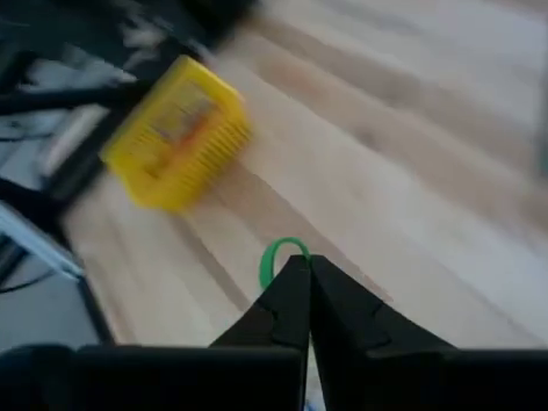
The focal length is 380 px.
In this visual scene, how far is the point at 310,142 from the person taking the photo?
15.03 inches

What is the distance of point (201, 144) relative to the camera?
0.38 meters

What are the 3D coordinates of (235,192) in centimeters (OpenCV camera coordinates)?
(-4.1, -1.4, 40.2)

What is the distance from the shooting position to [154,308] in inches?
15.41

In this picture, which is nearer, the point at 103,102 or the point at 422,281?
the point at 422,281

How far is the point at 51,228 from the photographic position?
0.52m

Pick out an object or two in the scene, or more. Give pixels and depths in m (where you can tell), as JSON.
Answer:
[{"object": "half-hidden green band", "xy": [280, 253]}, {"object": "table", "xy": [458, 228], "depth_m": 0.288}]

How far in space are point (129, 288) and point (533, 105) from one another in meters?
0.42

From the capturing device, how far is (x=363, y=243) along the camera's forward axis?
1.040ft

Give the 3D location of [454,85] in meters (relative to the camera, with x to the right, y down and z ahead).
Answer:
(0.160, -0.106, 0.334)

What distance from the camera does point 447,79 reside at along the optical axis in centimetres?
33.8

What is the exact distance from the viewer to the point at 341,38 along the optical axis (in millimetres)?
415

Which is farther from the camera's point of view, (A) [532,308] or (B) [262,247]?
(B) [262,247]

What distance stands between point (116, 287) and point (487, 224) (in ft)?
1.24

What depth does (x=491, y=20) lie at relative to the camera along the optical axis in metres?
0.34

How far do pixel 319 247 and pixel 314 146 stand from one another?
106 millimetres

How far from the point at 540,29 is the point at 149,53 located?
1.562 ft

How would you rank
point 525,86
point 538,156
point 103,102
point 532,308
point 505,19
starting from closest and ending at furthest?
1. point 532,308
2. point 538,156
3. point 525,86
4. point 505,19
5. point 103,102
